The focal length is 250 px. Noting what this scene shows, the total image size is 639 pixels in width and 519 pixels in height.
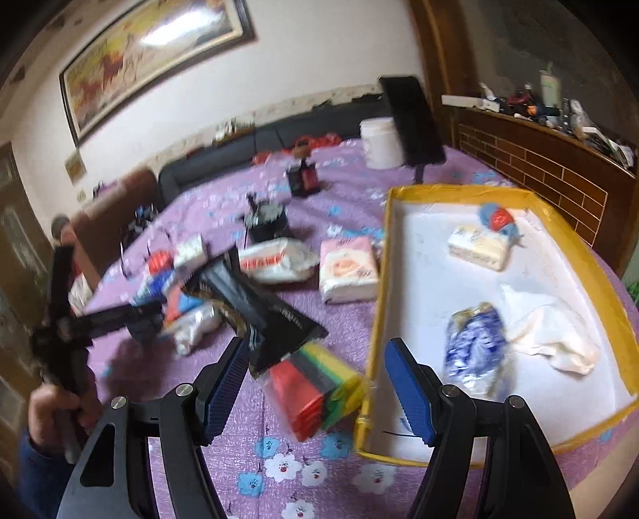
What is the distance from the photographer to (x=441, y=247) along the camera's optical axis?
0.251 m

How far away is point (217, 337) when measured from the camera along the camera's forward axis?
232mm

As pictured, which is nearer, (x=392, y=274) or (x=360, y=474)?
(x=360, y=474)

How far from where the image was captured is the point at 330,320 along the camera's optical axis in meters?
0.219

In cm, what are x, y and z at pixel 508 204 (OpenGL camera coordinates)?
(27.1, 10.0, -25.5)

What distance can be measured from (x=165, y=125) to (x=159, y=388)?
203.2 centimetres

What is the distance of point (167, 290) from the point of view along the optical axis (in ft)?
0.958

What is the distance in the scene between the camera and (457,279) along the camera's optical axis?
0.211m

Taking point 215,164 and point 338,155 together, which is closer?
point 338,155

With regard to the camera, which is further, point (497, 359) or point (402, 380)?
point (497, 359)

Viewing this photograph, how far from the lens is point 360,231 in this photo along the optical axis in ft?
1.035

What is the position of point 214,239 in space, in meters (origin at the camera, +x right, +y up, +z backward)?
(-0.177, 0.063, -0.403)

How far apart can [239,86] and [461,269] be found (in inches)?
73.58

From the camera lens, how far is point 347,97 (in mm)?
1431

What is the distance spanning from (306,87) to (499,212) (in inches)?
68.07

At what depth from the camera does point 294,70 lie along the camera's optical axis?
4.180 feet

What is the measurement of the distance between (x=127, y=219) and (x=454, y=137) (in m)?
2.182
